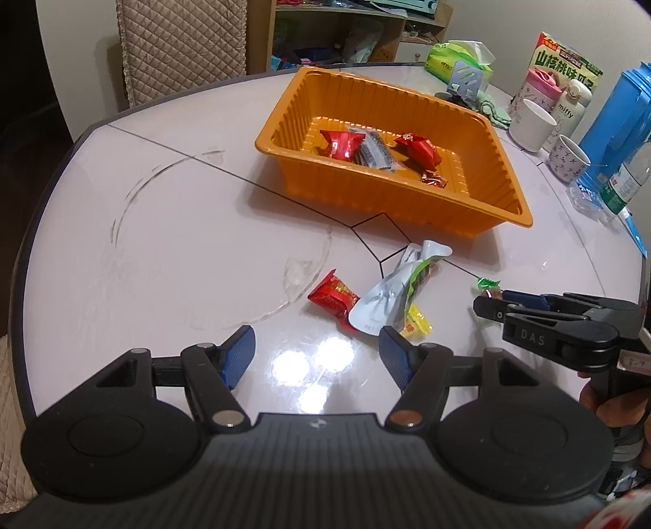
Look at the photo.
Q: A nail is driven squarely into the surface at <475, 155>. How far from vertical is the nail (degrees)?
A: 75°
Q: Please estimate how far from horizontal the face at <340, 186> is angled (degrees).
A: 76°
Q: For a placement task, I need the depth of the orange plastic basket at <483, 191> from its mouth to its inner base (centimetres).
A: 6.5 cm
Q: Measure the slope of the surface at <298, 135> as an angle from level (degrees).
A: 73°
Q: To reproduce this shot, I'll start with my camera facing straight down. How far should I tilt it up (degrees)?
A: 33°
